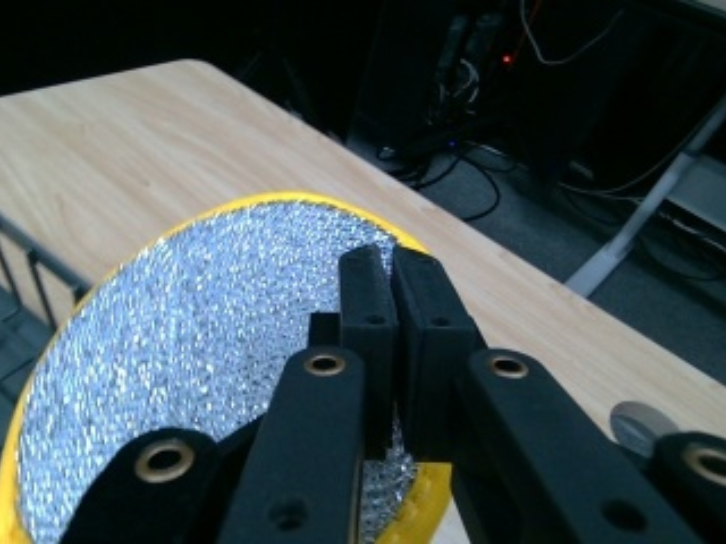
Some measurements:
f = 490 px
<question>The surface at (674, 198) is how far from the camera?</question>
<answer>around 139.2 centimeters</answer>
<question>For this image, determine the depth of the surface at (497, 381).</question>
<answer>around 7.0 centimeters</answer>
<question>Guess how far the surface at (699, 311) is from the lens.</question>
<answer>around 147.6 centimeters</answer>
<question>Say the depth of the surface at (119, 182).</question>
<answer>around 36.0 centimeters</answer>
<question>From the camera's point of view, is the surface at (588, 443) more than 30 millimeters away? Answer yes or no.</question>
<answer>yes</answer>
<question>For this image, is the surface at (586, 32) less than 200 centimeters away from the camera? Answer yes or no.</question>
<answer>yes</answer>
